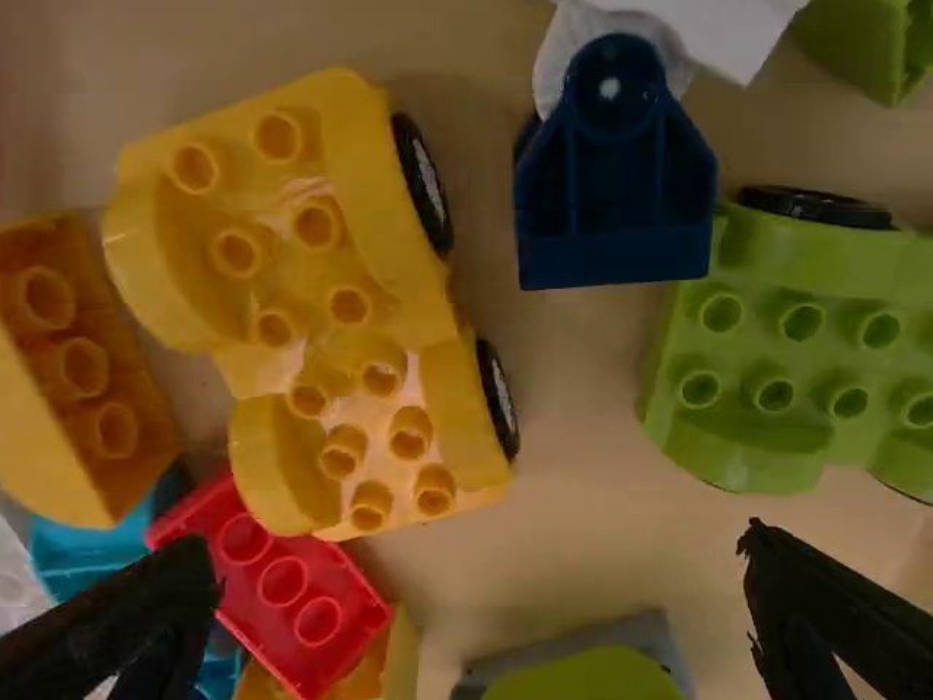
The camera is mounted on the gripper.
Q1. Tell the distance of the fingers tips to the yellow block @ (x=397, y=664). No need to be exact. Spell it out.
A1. Nine centimetres

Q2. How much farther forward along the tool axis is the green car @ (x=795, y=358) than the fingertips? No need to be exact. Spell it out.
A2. Three centimetres

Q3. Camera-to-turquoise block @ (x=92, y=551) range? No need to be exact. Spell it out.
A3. Fourteen centimetres

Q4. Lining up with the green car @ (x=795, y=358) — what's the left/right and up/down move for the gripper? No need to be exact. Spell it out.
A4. Right by six centimetres, then up by two centimetres

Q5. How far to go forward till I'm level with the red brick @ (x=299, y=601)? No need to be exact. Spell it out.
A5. Four centimetres

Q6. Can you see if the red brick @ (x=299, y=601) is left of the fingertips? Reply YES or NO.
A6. YES

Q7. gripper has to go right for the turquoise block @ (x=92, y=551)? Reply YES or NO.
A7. NO

